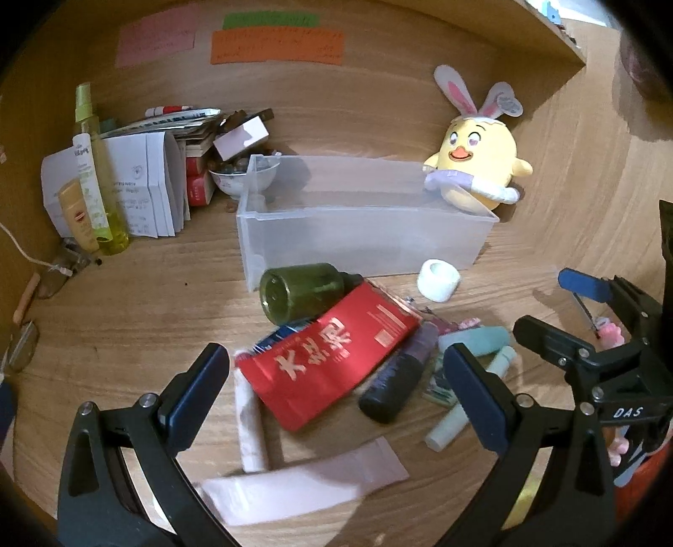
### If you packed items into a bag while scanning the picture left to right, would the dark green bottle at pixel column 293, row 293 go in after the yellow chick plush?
No.

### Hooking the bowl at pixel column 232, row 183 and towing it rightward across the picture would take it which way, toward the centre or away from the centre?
Toward the centre.

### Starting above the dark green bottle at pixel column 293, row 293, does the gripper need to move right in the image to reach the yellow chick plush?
Yes.

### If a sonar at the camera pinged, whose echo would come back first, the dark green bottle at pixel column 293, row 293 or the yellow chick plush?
The dark green bottle.

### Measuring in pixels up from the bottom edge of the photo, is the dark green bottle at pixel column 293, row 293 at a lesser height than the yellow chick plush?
Yes.

